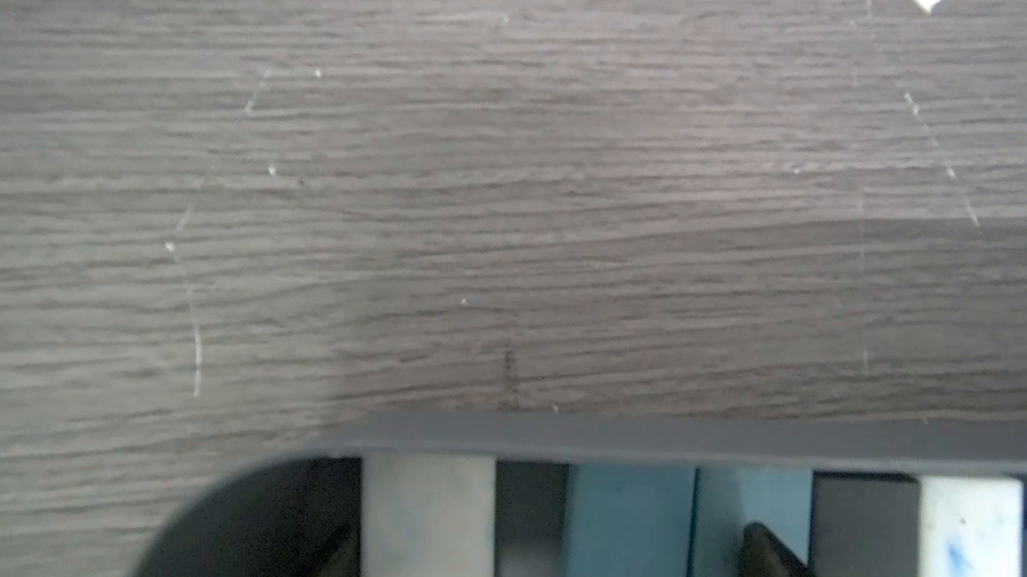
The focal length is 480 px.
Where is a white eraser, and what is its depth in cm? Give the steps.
Location: (426, 568)
Edge pixels: (362, 570), (494, 573)
Apparent size = sqrt((494 - 362)^2 + (573 - 570)^2) = 132 px
Physical size: about 2.3 cm
Depth = focal length * physical size / apparent size = 480 * 2.3 / 132 = 8.4 cm
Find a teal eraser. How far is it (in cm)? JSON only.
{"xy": [623, 575], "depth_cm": 9.1}
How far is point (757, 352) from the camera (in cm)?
10.8
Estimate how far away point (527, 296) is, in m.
0.10
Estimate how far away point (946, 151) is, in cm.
11.3
